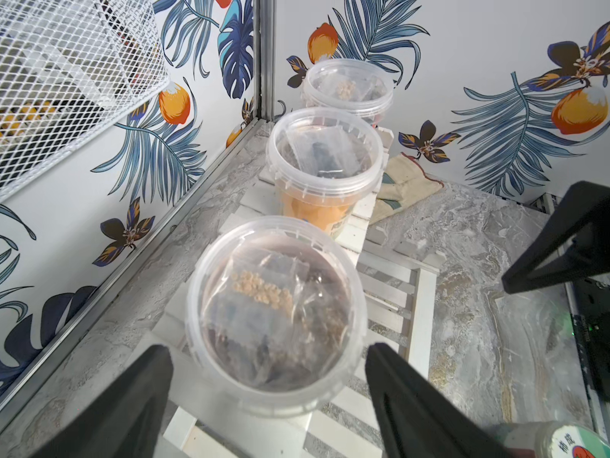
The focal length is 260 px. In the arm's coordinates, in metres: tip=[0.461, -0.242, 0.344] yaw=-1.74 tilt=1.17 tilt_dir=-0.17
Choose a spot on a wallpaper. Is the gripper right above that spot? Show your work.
Wallpaper: pixel (8, 280)
Where the gripper would land: (270, 422)
Error right in the picture ≈ -0.341 m
Error up in the picture ≈ 0.131 m
Picture right, in the arm's axes = (cos(yaw), sin(yaw)) = (cos(-1.74), sin(-1.74)) = (-0.168, -0.986)
Picture up, in the arm's axes = (-sin(yaw), cos(yaw)) = (0.986, -0.168)
Move = error right × picture right + error up × picture up = -0.341 × (-0.168, -0.986) + 0.131 × (0.986, -0.168) = (0.186, 0.314) m
New position = tip + move = (0.461, -0.242) + (0.186, 0.314) = (0.647, 0.072) m
Distance to move = √(0.186² + 0.314²) = 0.365 m
Lined up (within 0.02 m)? 0.365 ≥ 0.02, so no
